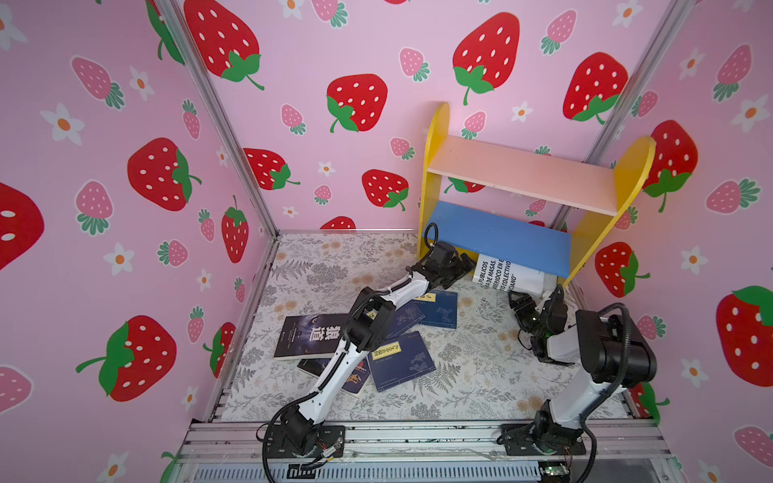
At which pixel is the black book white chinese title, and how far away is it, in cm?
(302, 337), 91.6 cm
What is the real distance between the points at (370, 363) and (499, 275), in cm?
50.5
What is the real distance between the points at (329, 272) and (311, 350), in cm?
32.3
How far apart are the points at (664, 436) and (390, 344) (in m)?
0.754
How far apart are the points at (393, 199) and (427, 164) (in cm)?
34.7
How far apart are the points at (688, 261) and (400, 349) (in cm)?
75.4
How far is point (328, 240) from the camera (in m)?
1.218
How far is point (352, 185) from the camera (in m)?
1.117
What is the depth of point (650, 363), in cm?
48.5
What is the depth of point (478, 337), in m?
0.943
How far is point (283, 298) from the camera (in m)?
1.036
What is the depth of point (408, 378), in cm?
85.2
